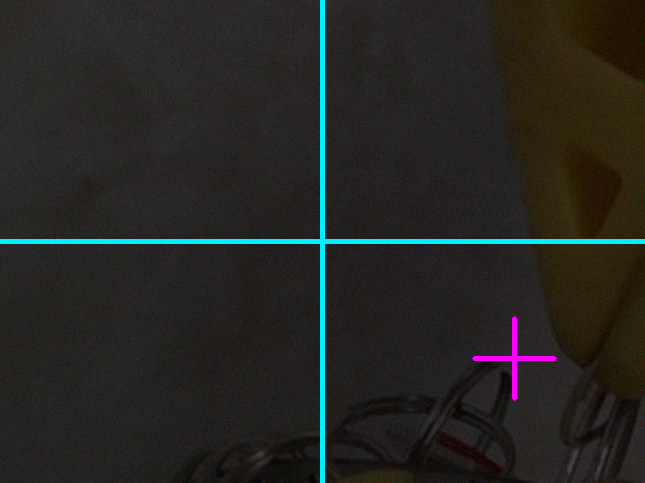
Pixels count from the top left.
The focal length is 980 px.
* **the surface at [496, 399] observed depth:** 0.27 metres
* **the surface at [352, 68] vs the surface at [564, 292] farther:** the surface at [352, 68]
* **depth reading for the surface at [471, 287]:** 0.30 metres
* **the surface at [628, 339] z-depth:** 0.07 metres
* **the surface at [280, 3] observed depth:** 0.40 metres
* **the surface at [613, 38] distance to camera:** 0.08 metres
